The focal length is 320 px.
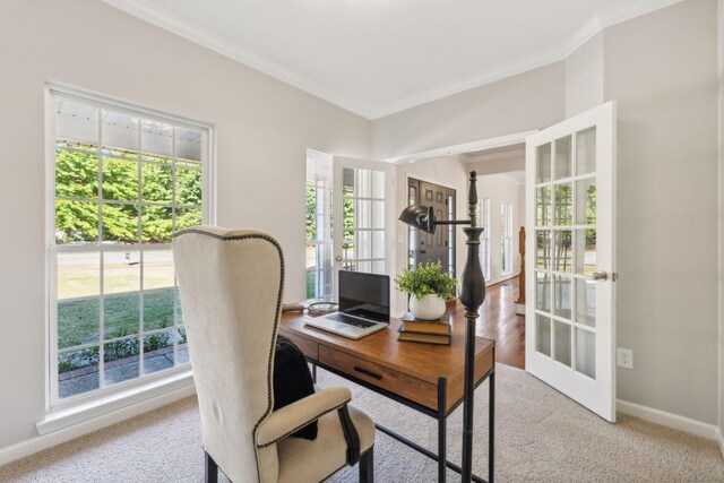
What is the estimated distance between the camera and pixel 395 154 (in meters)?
3.84

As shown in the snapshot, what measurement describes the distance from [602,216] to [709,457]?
1437mm

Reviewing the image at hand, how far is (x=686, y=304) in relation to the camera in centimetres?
201

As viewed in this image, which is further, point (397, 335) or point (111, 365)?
point (111, 365)

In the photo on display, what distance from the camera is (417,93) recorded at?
3480 millimetres

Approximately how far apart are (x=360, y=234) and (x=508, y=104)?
1.99 m

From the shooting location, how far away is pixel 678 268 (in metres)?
2.03

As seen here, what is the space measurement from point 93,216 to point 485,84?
3396 millimetres

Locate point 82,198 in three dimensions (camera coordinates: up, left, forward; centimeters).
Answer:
(28, 180, 206)

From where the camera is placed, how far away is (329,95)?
3.46 m

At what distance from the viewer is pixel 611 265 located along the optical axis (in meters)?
2.06

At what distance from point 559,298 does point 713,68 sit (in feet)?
5.56

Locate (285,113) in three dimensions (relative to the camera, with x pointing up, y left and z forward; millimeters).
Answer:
(1228, 734, 3080)

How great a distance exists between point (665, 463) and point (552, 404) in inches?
25.1

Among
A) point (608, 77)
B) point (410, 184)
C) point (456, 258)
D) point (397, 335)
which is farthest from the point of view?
point (456, 258)

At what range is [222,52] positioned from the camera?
8.55 ft

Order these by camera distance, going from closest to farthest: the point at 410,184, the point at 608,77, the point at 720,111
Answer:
the point at 720,111 → the point at 608,77 → the point at 410,184

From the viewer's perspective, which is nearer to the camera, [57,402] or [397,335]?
[397,335]

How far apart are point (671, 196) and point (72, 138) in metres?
3.83

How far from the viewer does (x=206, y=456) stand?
1297 mm

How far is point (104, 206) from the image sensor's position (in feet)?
7.11

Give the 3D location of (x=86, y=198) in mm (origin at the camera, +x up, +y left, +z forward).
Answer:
(278, 1782, 2074)

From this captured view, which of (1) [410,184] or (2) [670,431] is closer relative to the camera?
(2) [670,431]
